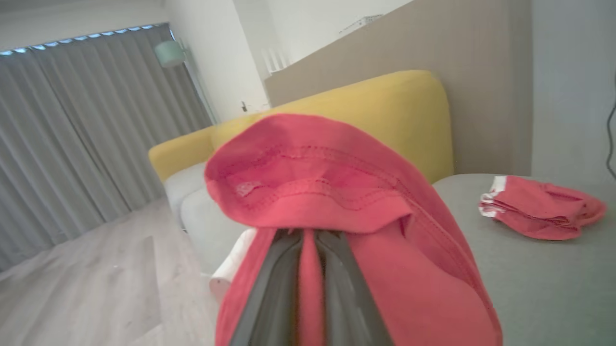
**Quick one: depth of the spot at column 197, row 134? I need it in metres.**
2.579 m.

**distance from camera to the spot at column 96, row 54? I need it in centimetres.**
264.3 cm.

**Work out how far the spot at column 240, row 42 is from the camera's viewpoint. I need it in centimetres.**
179.4 cm.

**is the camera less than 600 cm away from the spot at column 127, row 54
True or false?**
True.

